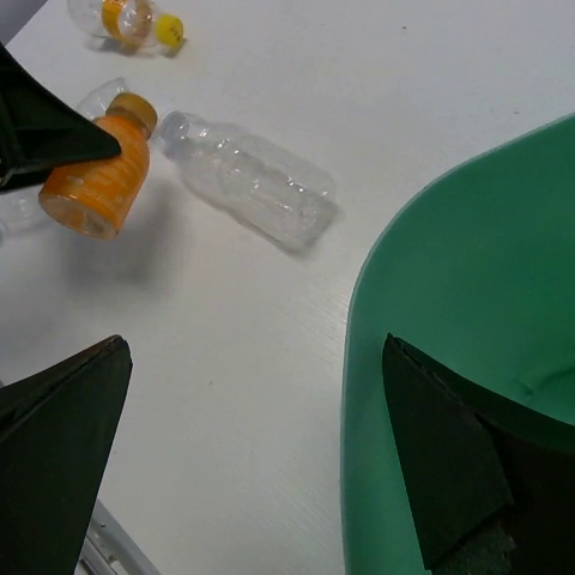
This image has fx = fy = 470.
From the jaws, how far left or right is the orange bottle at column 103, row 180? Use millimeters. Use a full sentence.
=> The lateral move that lines the hand up with the orange bottle at column 103, row 180 is 123 millimeters left.
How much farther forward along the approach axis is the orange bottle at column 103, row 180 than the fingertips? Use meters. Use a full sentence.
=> The along-axis distance from the fingertips to the orange bottle at column 103, row 180 works out to 0.203 meters.
